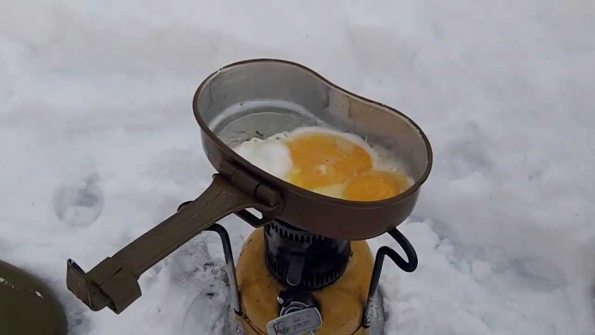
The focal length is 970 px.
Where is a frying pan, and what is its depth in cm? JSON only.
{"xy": [254, 187], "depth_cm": 61.0}
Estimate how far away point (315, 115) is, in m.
0.716
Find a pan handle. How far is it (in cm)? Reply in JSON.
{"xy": [162, 243], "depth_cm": 57.5}
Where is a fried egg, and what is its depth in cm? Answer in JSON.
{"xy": [328, 163], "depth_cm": 68.7}
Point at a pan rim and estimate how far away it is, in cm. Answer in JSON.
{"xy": [292, 186], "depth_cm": 60.7}
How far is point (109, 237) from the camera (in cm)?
87.7
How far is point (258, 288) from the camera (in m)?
0.729
